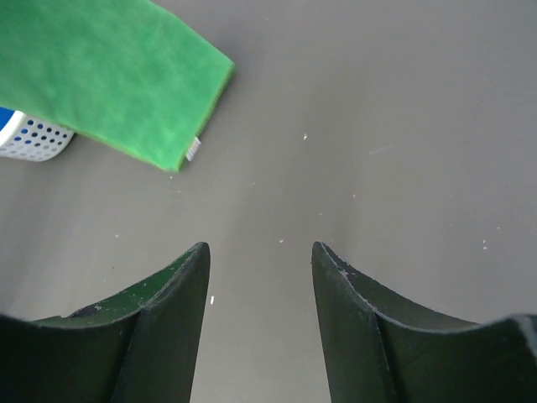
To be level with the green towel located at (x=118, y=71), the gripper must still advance 21.1 centimetres.
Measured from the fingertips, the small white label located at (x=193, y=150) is 24.5 centimetres away.
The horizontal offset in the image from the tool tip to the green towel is 13.6 centimetres to the left.
